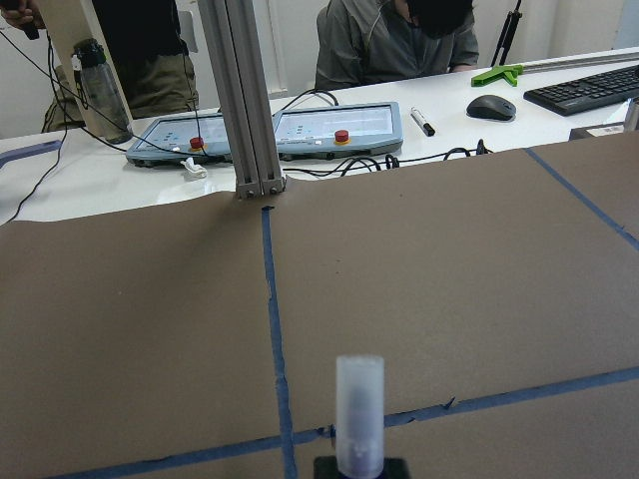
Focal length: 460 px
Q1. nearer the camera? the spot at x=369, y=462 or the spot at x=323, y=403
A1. the spot at x=369, y=462

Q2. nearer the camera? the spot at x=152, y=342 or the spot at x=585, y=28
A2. the spot at x=152, y=342

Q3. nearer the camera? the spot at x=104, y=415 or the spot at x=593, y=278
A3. the spot at x=104, y=415

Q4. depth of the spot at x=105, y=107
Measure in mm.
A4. approx. 1103 millimeters

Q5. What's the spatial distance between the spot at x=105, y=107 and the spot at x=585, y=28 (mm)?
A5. approx. 2003 millimeters

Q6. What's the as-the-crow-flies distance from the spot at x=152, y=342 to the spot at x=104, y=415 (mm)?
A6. approx. 81 millimeters

